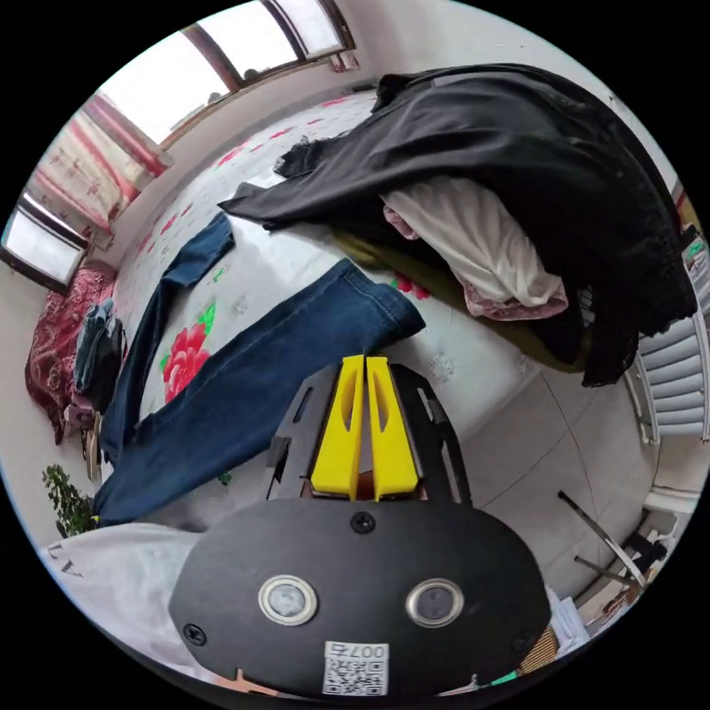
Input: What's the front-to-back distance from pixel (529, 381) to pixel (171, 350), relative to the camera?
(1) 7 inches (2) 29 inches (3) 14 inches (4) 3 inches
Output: 1
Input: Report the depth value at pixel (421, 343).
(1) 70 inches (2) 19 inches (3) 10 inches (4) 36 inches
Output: 3
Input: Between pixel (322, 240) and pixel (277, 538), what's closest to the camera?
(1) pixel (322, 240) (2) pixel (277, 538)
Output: 2
